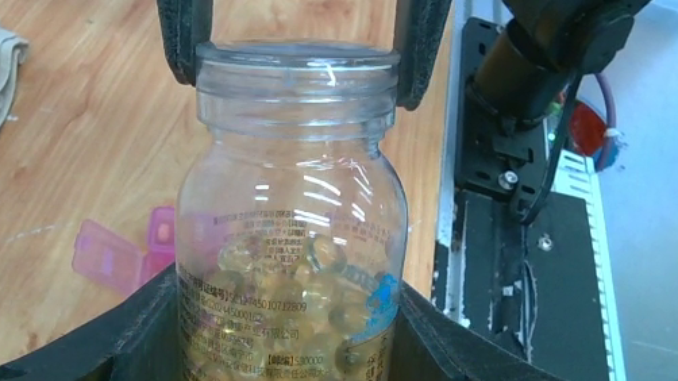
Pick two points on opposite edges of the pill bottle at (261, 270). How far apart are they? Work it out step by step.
Physical size ≈ 4.6 cm
Edges: (177, 265), (400, 279)
Size in pixels = sqrt((400 - 177)^2 + (279 - 265)^2) = 223 px
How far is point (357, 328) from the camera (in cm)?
10.2
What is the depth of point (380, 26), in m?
0.461
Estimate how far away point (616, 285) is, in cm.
35.9
